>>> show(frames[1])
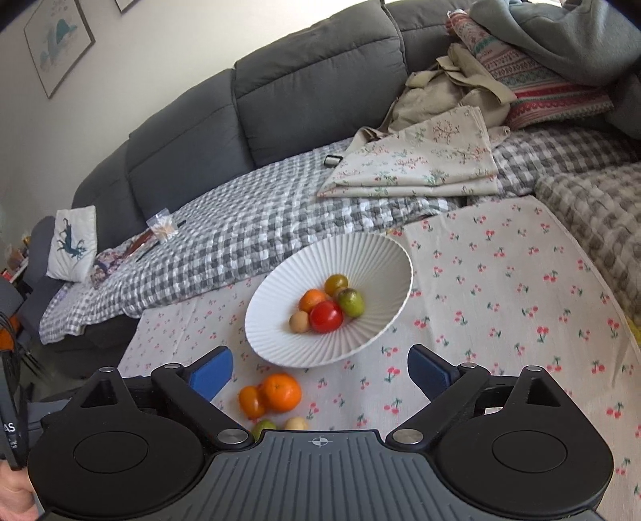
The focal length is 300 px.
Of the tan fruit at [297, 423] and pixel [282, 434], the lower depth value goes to pixel [282, 434].
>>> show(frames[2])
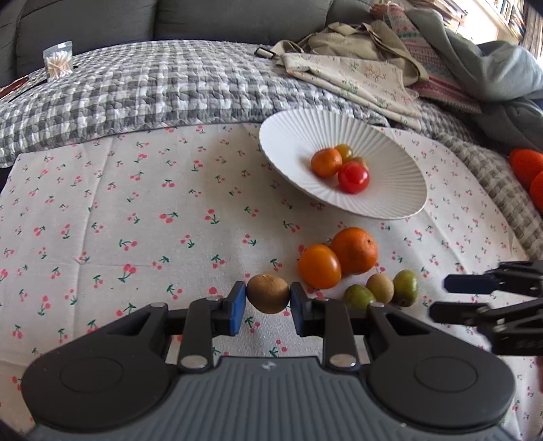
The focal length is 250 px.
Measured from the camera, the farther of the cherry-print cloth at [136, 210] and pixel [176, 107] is pixel [176, 107].
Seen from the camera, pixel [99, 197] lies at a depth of 0.228 m.
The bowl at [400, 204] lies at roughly 0.253 m from the camera.
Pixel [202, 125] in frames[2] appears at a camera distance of 0.330 m.
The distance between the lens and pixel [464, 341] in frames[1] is 0.267 m.
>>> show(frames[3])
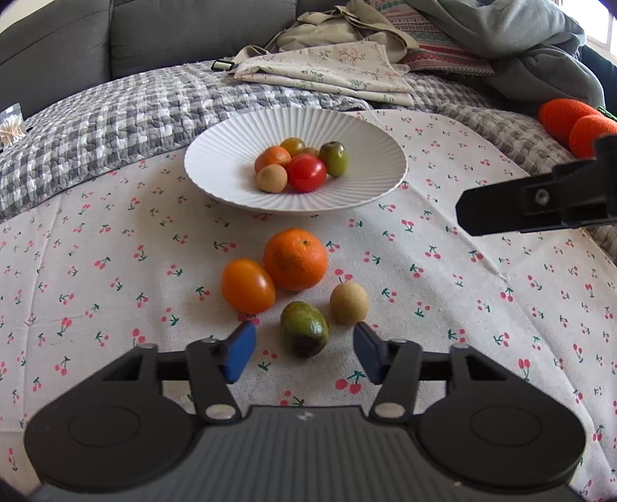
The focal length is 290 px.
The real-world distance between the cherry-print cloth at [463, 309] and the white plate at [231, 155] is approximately 0.261 m.
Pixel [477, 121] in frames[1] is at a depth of 0.441 m.
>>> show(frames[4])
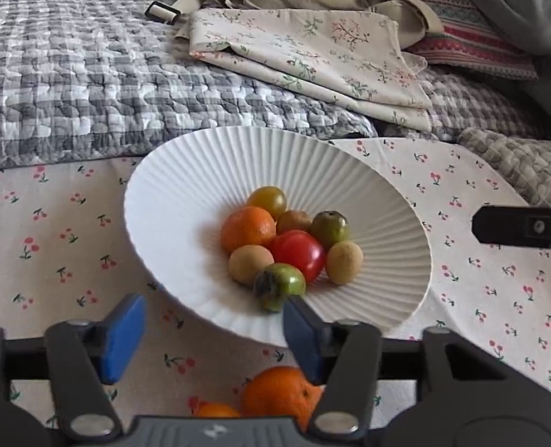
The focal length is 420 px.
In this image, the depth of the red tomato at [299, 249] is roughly 0.265 m.
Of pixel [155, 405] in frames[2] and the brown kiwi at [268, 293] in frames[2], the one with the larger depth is the brown kiwi at [268, 293] in frames[2].
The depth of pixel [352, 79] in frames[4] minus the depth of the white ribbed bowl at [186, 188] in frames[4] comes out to 0.194 m.
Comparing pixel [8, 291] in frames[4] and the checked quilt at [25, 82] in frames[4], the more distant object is the checked quilt at [25, 82] in frames[4].
